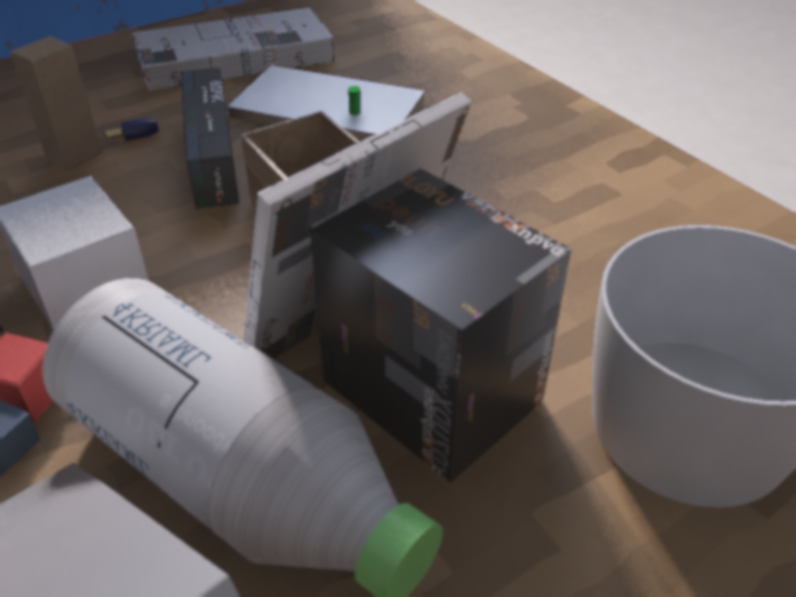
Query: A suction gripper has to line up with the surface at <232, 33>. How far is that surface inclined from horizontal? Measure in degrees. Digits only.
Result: 0
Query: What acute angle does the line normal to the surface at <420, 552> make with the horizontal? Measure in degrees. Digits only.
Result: 0
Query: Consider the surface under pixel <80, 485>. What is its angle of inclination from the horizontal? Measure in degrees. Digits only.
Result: 34
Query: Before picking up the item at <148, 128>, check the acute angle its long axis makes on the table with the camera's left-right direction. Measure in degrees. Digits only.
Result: 22
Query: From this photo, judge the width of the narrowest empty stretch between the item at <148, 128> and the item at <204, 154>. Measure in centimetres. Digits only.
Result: 1.9
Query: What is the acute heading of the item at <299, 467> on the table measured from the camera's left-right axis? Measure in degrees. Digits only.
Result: 39
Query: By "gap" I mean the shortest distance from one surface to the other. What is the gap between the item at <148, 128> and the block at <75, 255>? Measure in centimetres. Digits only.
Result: 10.4
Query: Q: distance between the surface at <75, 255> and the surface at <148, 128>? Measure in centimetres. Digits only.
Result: 17.5
